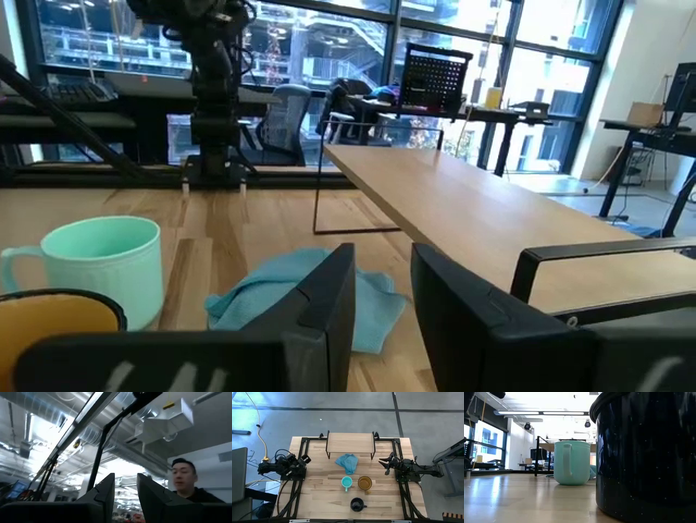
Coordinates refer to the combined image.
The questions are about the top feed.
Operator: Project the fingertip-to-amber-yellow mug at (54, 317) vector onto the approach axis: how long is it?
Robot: 8.7 cm
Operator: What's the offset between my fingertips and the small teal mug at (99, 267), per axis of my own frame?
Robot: 21.4 cm to the left / 9.3 cm down / 14.5 cm forward
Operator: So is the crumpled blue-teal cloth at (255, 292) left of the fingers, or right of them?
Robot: left
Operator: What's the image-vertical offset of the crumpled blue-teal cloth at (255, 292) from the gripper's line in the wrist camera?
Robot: 14.0 cm down
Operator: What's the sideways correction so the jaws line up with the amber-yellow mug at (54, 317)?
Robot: 20.3 cm to the left
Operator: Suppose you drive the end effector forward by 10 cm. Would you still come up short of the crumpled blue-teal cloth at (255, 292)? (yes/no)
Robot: yes
